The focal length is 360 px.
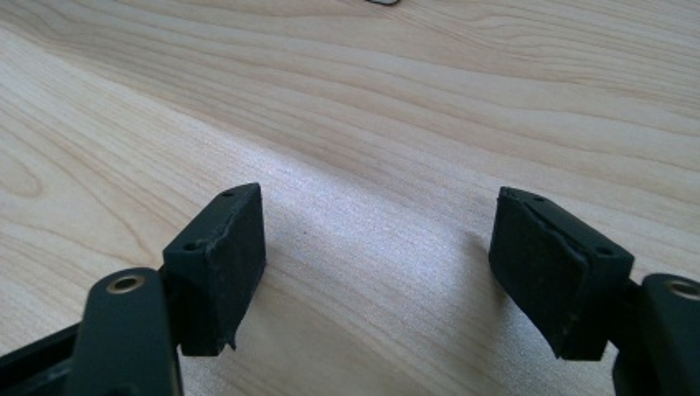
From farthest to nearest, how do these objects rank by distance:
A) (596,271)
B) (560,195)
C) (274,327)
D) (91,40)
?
(91,40) → (560,195) → (274,327) → (596,271)

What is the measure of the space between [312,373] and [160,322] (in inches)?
1.95

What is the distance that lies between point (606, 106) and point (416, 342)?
0.380 feet

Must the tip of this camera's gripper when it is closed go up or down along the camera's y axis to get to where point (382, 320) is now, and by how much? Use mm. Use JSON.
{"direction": "down", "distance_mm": 27}

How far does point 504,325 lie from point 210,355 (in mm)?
75

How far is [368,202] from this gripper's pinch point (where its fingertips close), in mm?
6

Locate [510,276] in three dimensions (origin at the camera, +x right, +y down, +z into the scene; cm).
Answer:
(3.8, 1.8, 8.3)

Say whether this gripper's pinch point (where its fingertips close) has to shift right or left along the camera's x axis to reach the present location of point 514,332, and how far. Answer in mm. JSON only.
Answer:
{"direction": "right", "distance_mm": 36}

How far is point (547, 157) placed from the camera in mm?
124

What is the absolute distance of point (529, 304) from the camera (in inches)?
3.06

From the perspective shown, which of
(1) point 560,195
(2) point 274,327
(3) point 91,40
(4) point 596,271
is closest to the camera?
(4) point 596,271

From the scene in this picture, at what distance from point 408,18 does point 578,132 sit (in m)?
0.08

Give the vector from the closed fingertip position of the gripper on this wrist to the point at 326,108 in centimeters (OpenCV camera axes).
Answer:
(-1.7, -4.0, 2.0)

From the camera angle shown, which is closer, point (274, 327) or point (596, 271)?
point (596, 271)

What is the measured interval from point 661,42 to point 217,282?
199 mm

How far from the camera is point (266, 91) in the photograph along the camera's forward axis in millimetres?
136

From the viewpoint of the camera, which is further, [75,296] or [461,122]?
[461,122]

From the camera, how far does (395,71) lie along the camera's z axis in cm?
14.2

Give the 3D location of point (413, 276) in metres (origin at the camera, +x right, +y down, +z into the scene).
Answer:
(0.018, 0.023, 0.103)

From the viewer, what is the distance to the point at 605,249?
0.211 feet

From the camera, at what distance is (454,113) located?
13.2 centimetres

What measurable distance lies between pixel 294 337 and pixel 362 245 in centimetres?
3.2

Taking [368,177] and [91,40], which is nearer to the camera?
[368,177]

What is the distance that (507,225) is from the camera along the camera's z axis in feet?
0.28

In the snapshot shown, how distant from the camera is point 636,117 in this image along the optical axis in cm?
13.3

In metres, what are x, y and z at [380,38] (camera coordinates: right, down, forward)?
(0.013, -0.067, 0.151)

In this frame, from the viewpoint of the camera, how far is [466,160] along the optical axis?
12.2 centimetres
